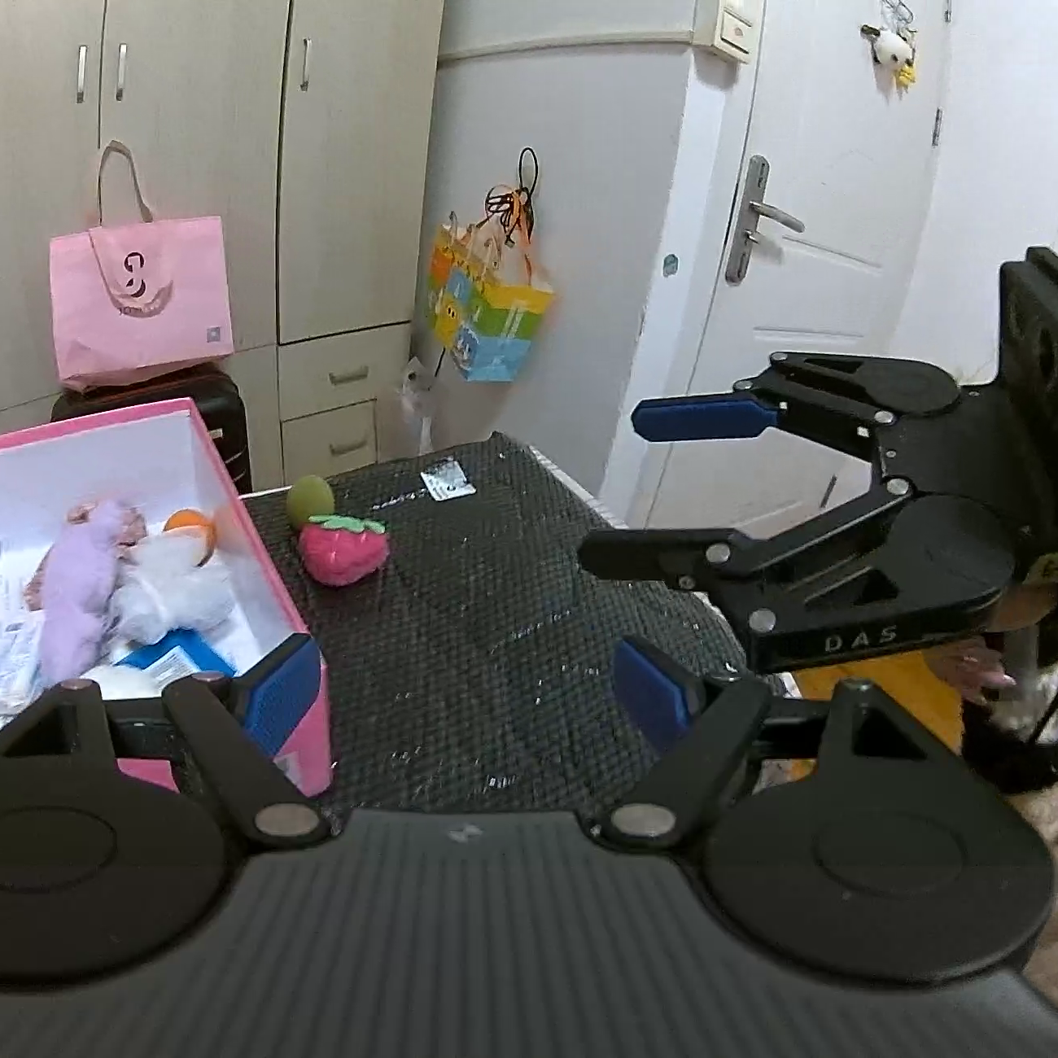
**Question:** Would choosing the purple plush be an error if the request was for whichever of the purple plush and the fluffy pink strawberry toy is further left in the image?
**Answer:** No.

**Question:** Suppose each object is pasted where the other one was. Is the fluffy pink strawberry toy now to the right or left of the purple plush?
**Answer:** Left.

